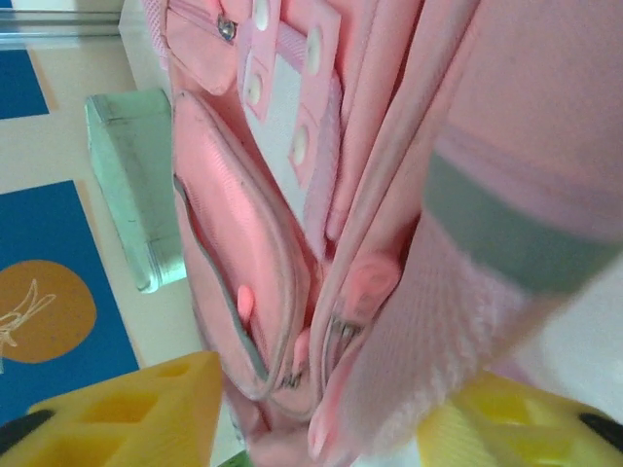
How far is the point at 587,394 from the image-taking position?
0.511ft

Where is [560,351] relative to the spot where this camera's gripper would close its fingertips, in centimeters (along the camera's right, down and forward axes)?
(10.4, 1.6, 6.5)

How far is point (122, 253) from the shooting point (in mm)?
663

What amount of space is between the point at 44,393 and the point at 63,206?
299mm

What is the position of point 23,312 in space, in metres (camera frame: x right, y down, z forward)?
(-0.445, 0.123, 0.589)

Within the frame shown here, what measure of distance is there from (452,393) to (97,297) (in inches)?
27.30

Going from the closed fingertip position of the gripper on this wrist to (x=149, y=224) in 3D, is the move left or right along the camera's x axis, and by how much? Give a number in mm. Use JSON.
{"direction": "left", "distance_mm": 194}

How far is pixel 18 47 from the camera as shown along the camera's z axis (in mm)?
589

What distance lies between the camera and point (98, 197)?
64.7 cm

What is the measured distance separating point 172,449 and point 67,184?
0.68 meters

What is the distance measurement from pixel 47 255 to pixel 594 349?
70.2 cm

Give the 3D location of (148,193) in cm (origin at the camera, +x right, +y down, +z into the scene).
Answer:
(-19.5, -4.9, 46.2)

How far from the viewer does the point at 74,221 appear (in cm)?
62.7

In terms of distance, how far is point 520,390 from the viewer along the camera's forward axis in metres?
0.07

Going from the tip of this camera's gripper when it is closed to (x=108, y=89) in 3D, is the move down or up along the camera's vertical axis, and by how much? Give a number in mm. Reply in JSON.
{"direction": "up", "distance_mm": 281}

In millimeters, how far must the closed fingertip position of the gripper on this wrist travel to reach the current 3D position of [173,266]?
414

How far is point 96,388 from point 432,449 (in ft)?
0.22

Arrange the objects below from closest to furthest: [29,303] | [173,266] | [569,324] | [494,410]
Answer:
[494,410] < [569,324] < [173,266] < [29,303]

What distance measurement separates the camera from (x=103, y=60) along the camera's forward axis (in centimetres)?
65.0

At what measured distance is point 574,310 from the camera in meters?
0.15

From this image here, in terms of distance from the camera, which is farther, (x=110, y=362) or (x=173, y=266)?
(x=110, y=362)

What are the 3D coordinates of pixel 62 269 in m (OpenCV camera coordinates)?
(-0.402, 0.058, 0.617)

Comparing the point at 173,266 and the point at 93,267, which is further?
the point at 93,267

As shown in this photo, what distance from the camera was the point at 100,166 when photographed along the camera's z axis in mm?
545

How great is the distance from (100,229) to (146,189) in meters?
0.25

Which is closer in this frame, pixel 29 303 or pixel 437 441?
pixel 437 441

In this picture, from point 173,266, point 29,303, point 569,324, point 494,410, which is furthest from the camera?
point 29,303
